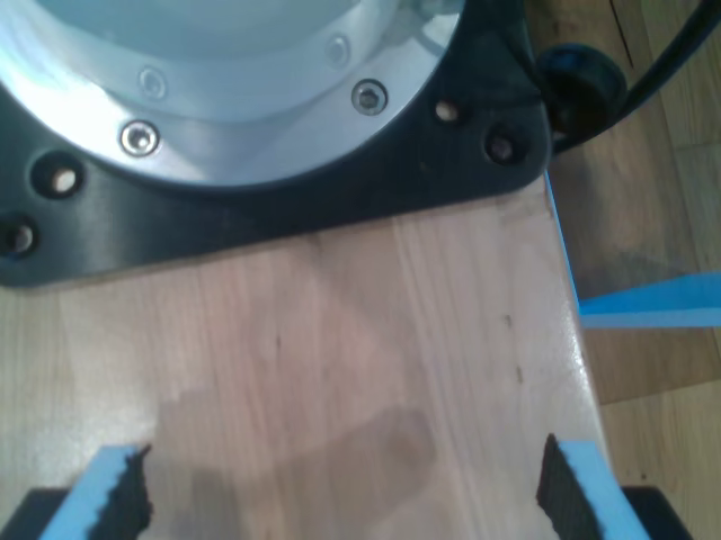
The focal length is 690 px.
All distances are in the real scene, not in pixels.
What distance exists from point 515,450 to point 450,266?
0.164ft

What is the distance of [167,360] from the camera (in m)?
0.17

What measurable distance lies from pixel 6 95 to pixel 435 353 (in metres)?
0.12

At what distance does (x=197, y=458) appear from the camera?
0.554 ft

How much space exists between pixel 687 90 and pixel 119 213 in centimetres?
115.6

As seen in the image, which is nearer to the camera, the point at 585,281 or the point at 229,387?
the point at 229,387

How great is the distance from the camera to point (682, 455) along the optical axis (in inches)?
42.29

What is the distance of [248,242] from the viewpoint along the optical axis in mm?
165

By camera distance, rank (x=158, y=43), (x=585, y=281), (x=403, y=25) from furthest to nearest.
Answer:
(x=585, y=281) → (x=403, y=25) → (x=158, y=43)

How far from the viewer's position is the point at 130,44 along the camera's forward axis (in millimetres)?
96

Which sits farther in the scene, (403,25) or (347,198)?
(347,198)

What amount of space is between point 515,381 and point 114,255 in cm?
10.4

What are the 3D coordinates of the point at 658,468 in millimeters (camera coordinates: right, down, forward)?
(458, 299, 1071)

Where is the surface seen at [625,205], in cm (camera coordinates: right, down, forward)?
(42.1, -11.1, 110.3)

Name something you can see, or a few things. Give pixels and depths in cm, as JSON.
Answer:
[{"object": "pale wooden tabletop", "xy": [338, 339], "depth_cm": 17.4}]

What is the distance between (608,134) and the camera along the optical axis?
1.10m

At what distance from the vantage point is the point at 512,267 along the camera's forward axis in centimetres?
17.9

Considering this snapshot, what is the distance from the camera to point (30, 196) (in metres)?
0.16
